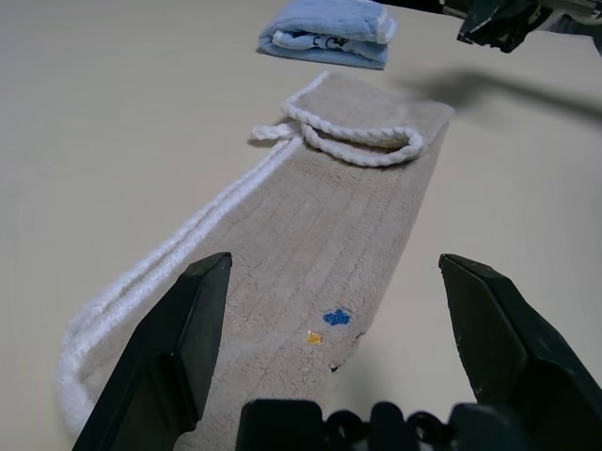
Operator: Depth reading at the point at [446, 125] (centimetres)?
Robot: 36.5 centimetres
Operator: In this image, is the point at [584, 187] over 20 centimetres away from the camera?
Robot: yep
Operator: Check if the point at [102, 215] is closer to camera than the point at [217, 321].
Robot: nope
